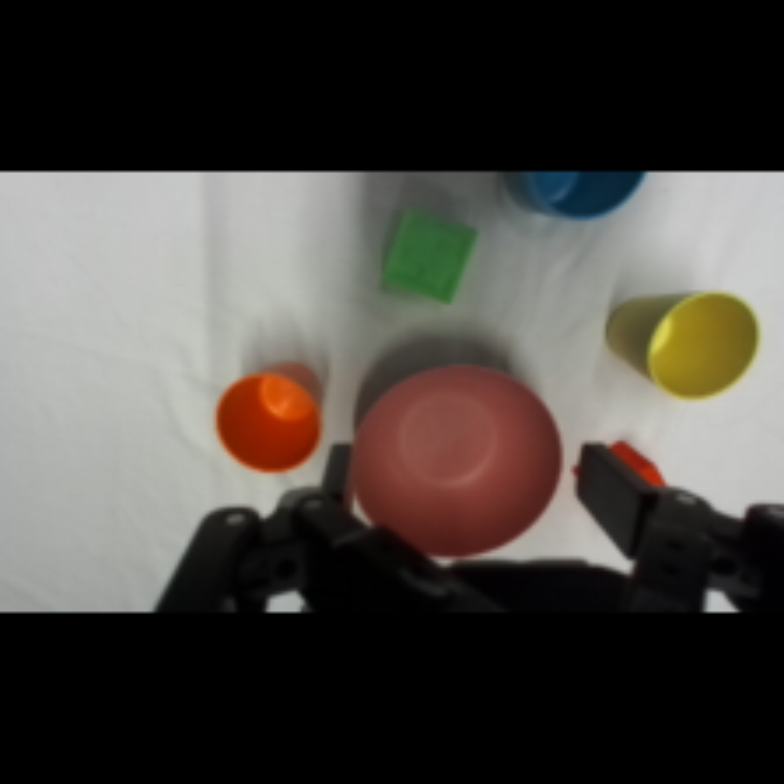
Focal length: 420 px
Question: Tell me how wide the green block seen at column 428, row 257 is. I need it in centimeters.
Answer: Something like 5.7 cm.

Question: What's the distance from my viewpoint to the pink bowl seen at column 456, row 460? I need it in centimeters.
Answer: I'd estimate 41.0 cm.

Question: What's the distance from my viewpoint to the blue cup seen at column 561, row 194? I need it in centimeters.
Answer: About 34.4 cm.

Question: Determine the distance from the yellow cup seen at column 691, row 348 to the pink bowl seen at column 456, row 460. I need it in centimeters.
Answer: Roughly 22.1 cm in a straight line.

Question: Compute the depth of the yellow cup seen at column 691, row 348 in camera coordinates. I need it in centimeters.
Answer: Close to 35.3 cm.

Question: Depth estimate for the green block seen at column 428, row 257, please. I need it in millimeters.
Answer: That's 313 mm.

